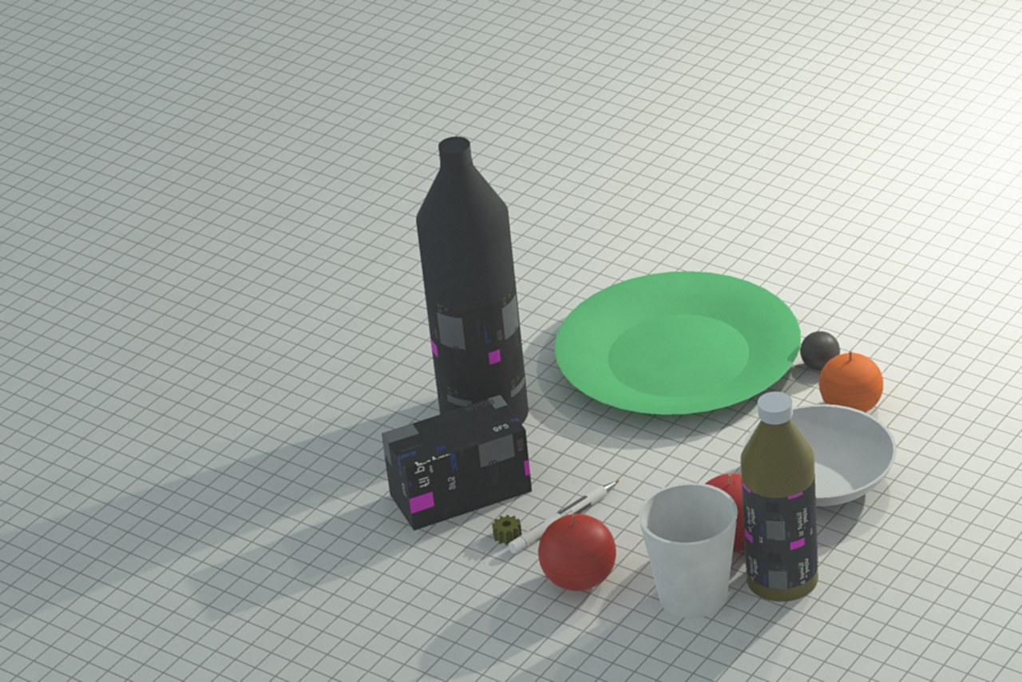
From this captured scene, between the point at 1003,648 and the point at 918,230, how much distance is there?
0.666m

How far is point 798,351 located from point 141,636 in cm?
71.1

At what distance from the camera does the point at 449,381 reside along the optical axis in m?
2.847

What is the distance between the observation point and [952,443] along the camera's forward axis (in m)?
2.807

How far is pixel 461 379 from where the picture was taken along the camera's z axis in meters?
2.836

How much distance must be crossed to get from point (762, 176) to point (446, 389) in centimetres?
54.7

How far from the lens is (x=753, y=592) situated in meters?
2.654

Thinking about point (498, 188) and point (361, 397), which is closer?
point (361, 397)

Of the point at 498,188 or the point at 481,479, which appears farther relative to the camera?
the point at 498,188

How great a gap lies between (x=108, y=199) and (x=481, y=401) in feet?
2.258

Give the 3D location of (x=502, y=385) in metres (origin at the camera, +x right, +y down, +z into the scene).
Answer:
(-0.008, 0.043, 2.845)

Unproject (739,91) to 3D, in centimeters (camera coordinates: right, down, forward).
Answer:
(26.2, -28.6, 337.3)

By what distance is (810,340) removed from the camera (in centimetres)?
290.1

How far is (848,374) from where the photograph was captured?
2821mm

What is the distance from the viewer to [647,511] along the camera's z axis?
8.607 ft

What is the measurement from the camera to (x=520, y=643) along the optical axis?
8.612 ft

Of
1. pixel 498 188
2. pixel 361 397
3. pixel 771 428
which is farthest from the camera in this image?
pixel 498 188
